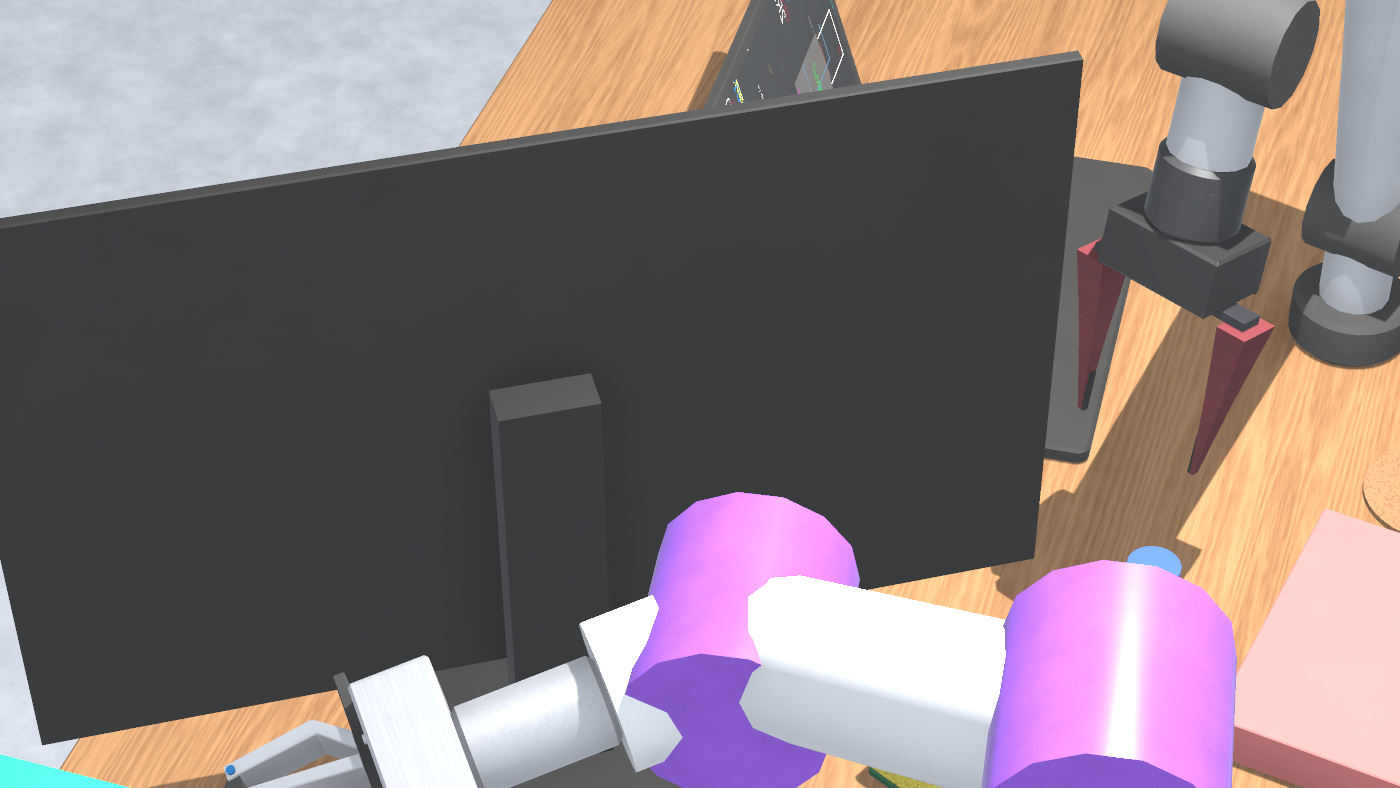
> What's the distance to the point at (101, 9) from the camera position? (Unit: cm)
357
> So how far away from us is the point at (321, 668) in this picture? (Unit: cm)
166
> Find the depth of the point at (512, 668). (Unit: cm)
167
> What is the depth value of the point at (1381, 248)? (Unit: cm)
193
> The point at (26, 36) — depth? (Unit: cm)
353
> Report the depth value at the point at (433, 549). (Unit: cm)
162
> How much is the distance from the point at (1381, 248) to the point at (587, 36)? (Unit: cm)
67
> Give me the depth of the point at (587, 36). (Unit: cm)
229
